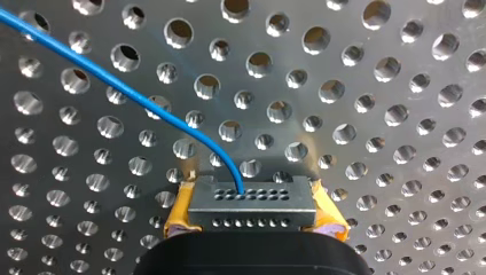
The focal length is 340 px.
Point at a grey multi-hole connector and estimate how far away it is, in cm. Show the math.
Position in the image: (274, 207)
Edge pixels: (190, 203), (313, 203)
Span in pixels = 313 - 190 = 123 px
Real span ~ 3.8 cm
Distance from the camera = focal length * real span / span in pixels = 340 * 3.8 / 123 = 10.5 cm
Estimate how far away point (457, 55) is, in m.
0.121
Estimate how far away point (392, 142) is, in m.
0.140
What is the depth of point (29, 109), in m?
0.125
